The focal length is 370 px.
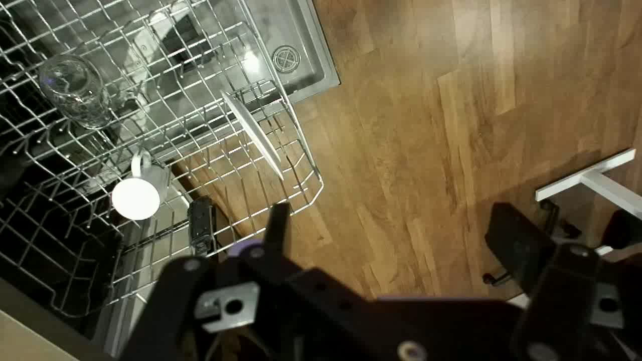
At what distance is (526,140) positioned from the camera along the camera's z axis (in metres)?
1.786

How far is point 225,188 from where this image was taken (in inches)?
59.72

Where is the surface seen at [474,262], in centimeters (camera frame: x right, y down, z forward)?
(90.2, 48.9, 220.0)

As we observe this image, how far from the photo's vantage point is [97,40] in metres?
0.634

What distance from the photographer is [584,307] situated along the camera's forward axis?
0.276 ft

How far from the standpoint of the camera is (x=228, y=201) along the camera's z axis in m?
1.550

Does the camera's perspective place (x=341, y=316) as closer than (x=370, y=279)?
Yes

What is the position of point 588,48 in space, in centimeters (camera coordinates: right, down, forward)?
(115.1, -57.8, 159.7)

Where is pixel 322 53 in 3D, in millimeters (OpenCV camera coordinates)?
(-4, -384, 1102)

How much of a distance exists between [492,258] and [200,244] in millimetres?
1991

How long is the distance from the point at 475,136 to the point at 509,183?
1.351 ft

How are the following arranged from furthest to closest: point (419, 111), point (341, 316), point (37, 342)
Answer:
point (419, 111)
point (37, 342)
point (341, 316)

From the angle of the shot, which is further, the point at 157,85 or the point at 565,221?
the point at 565,221

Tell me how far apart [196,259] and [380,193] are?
1646mm

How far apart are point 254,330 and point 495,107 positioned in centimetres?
175.5

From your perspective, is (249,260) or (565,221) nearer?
(249,260)

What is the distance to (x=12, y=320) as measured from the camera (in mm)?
476

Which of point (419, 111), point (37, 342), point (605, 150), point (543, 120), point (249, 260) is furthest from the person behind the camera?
point (605, 150)

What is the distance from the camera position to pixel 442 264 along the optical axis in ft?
6.970

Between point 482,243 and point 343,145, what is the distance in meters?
1.136

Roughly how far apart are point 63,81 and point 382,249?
63.11 inches

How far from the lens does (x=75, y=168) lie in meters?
0.693

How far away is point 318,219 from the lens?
1.721 meters
